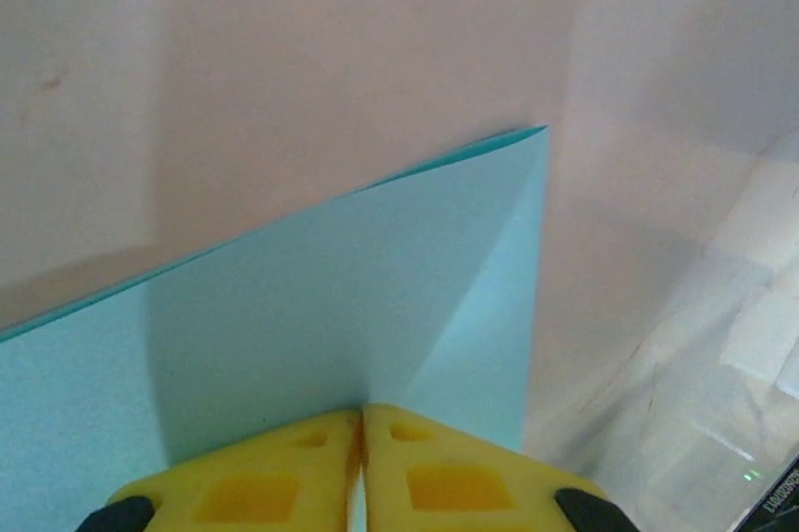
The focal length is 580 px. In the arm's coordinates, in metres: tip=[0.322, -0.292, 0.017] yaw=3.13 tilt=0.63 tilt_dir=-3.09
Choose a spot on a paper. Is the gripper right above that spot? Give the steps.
Paper: at (315, 324)
Where the gripper would land: (352, 433)
Gap right in the picture ≈ -0.007 m
Gap up in the picture ≈ 0.025 m
Picture right, in the arm's axes = (cos(yaw), sin(yaw)) = (cos(3.13), sin(3.13)) = (-1.000, 0.012)
Picture up, in the arm's axes = (-sin(yaw), cos(yaw)) = (-0.012, -1.000)
Move = gap right · picture right + gap up · picture up = -0.007 · (-1.000, 0.012) + 0.025 · (-0.012, -1.000) = (0.007, -0.025) m
Target = tip + move = (0.322, -0.292) + (0.007, -0.025) = (0.329, -0.317) m
Length of the move = √(0.007² + (-0.025)²) = 0.026 m
Lined up (within 0.02 m)? 0.026 ≥ 0.02, so no
